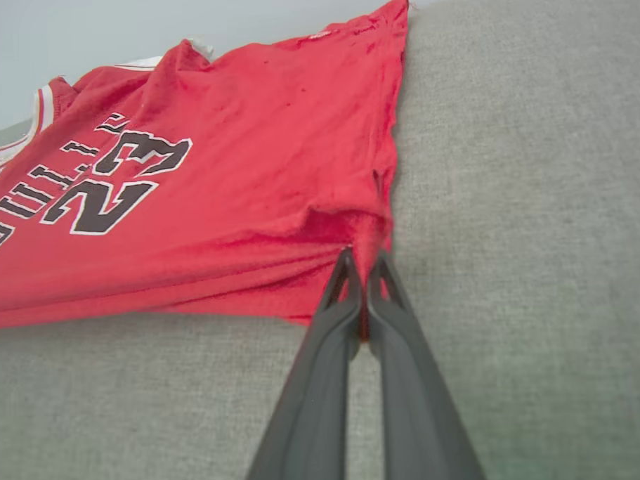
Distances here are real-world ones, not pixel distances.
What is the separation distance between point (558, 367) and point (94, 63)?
30.77 inches

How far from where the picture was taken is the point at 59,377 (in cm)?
17.7

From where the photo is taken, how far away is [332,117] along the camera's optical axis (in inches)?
7.99

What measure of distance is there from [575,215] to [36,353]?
0.883ft

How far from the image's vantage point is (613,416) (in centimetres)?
9.3

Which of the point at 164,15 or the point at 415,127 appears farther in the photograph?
the point at 164,15

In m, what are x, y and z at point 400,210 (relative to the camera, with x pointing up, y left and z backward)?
(0.014, -0.038, -0.156)

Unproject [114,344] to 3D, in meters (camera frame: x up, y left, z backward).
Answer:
(-0.050, 0.098, -0.175)

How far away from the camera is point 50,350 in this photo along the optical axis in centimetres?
18.9

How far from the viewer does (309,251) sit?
0.145 meters

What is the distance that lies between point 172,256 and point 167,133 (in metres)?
0.133

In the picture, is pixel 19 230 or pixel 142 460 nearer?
pixel 142 460

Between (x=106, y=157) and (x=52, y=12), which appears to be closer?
(x=106, y=157)

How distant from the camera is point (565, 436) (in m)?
0.096

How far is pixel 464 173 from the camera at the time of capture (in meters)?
0.156

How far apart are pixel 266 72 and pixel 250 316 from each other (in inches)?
7.79

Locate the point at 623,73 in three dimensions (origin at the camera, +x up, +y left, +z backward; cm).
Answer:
(8.9, -16.0, -15.9)

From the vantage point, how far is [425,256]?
0.460 feet

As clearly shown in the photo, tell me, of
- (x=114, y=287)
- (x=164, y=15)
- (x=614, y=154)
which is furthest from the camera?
(x=164, y=15)

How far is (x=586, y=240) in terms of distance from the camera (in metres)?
0.121

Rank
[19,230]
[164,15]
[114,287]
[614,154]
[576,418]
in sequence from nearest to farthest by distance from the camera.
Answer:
1. [576,418]
2. [614,154]
3. [114,287]
4. [19,230]
5. [164,15]

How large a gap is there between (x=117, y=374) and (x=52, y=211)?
0.142 meters

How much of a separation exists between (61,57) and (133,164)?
22.40 inches
